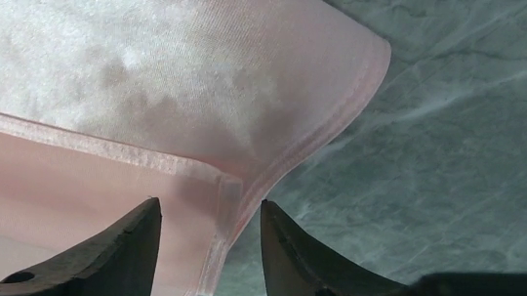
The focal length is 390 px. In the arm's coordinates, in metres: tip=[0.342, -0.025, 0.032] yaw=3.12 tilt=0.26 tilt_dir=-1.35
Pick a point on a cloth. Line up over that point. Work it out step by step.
Cloth: at (92, 71)
Going straight down, the gripper lands at: (211, 192)
Offset right in the picture ≈ -0.042 m
Offset up in the picture ≈ 0.048 m
Picture right, in the arm's axes = (cos(yaw), sin(yaw)) = (cos(3.12), sin(3.12)) = (-1.000, 0.022)
Picture up, in the arm's axes = (-sin(yaw), cos(yaw)) = (-0.022, -1.000)
Move = offset right × picture right + offset up × picture up = -0.042 × (-1.000, 0.022) + 0.048 × (-0.022, -1.000) = (0.041, -0.049) m
Target = tip + move = (0.342, -0.025) + (0.041, -0.049) = (0.383, -0.074) m
Distance to move = √(0.041² + (-0.049)²) = 0.064 m
Already lined up (within 0.02 m)? 0.064 ≥ 0.02, so no
